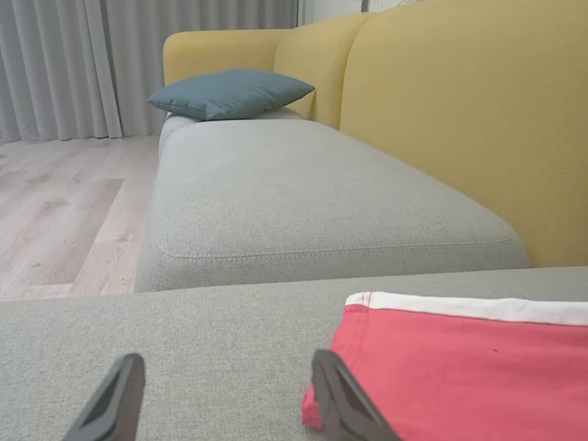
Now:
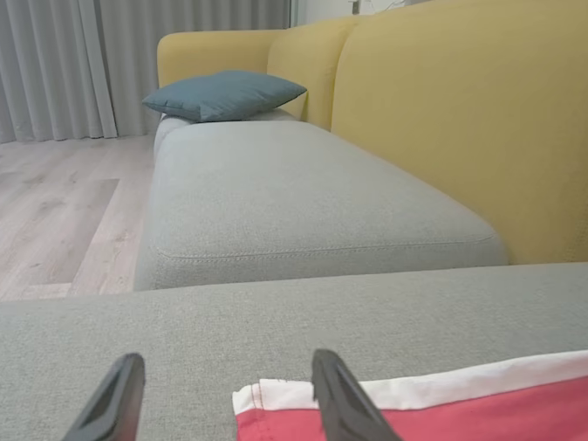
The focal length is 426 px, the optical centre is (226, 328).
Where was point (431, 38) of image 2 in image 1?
[446, 32]
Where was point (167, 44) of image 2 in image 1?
[173, 43]
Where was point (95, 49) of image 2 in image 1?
[101, 48]
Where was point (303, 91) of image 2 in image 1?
[311, 89]
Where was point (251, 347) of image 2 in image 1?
[260, 357]
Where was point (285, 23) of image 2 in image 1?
[292, 22]
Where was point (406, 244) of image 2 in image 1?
[423, 245]
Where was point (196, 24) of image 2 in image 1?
[203, 24]
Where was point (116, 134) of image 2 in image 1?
[121, 134]
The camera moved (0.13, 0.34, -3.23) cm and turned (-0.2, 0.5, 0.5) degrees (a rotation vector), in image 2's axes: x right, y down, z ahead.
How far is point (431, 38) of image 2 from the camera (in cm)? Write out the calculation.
In image 1: (446, 32)
Lens distortion: too large to triangulate
Estimated depth ≈ 86.8 cm
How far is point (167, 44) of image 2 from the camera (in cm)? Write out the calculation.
In image 1: (173, 43)
Lens distortion: small
Corrected for the turn = (173, 43) rotated by (0.2, -0.5, -0.5) degrees = (167, 41)
Disparity in y = 41 - 44 = -3 px, too small to triangulate
Estimated depth ≈ 248.6 cm
